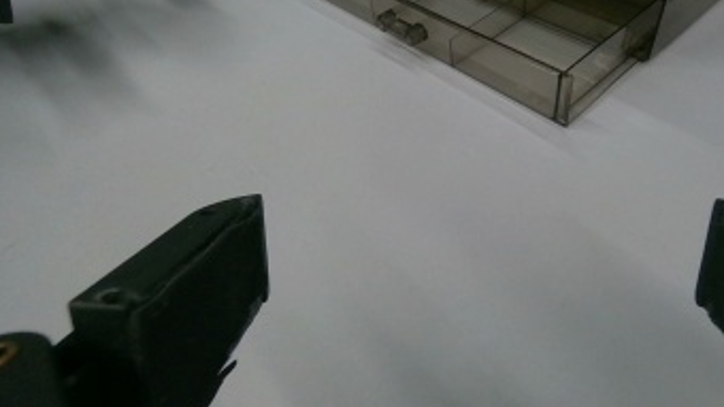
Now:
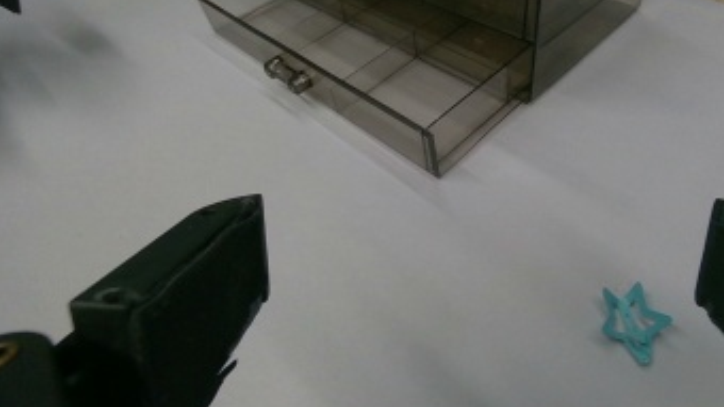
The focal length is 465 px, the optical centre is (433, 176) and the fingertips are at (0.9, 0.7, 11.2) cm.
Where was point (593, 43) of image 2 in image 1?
[702, 9]
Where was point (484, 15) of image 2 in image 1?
out of view
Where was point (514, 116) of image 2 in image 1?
[631, 73]
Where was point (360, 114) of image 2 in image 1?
[477, 66]
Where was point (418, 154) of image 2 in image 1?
[544, 103]
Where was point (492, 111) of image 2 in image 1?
[613, 67]
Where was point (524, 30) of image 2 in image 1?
out of view
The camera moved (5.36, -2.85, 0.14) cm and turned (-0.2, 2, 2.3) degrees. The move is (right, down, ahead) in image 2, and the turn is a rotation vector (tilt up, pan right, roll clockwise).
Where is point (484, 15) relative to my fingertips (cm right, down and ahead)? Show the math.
In image 1: out of view, so can't triangulate
Depth ≈ 24.6 cm
Right of the camera = (x − centre x) × depth / focal length = (484 − 433) × 24.6 / 465 = 2.7 cm
Down from the camera = (y − centre y) × depth / focal length = (15 − 176) × 24.6 / 465 = -8.5 cm
Offset = (right, down, depth) − fingertips = (2.7, -8.5, 24.6) − (0.9, 0.7, 11.2) = (1.8, -9.2, 13.4) cm
If I closed now, would that point be between the fingertips? no
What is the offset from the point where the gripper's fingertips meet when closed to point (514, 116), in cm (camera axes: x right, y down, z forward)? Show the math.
In image 1: (631, 73)
Lens distortion: small
Without the rotation = (631, 73) rotated by (0.2, -2, -2.3) degrees = (608, 65)
Shift in x = 608 − 514 = 94 px
Pixels from centre = 608 − 433 = 175 px
Depth = (focal length × move right − pixels from centre × move ahead) / shift = (465 × 5.36 − 175 × 0.14) / 94 = (2492.4 − 24.5) / 94 = 2467.9 / 94 = 26.3 cm
Right of the camera = (x − centre x) × depth / focal length = (514 − 433) × 26.3 / 465 = 4.6 cm
Down from the camera = (y − centre y) × depth / focal length = (116 − 176) × 26.3 / 465 = -3.4 cm
Offset = (right, down, depth) − fingertips = (4.6, -3.4, 26.3) − (0.9, 0.7, 11.2) = (3.7, -4.1, 15.1) cm
If I closed now, would that point be between the fingertips? no
